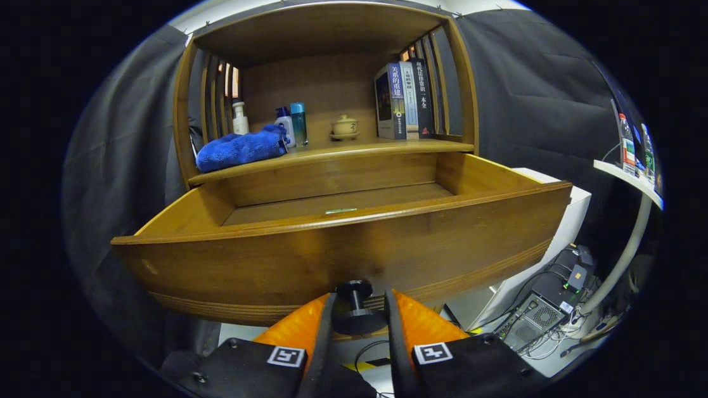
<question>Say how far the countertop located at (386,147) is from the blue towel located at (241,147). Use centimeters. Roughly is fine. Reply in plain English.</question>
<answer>The estimated distance from the blue towel located at (241,147) to the countertop located at (386,147) is 26 centimeters.</answer>
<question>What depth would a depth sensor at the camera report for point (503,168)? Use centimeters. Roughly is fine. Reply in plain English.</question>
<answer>The camera is separated from point (503,168) by 25 centimeters.</answer>
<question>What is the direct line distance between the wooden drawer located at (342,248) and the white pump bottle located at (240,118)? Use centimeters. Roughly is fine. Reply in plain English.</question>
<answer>Straight-line distance, the wooden drawer located at (342,248) to the white pump bottle located at (240,118): 57 centimeters.</answer>
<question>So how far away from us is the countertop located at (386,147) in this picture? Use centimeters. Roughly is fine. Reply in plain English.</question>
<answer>The countertop located at (386,147) appears at a camera distance of 34 centimeters.</answer>
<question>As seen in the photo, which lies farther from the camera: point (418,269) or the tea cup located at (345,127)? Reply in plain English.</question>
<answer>Of point (418,269) and the tea cup located at (345,127), the one farther from the camera is the tea cup located at (345,127).</answer>
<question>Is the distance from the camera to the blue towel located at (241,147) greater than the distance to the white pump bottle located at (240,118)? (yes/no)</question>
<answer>No</answer>
